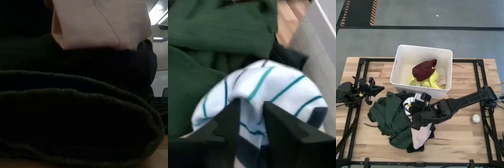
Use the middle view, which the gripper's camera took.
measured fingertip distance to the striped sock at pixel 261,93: 1.5 centimeters
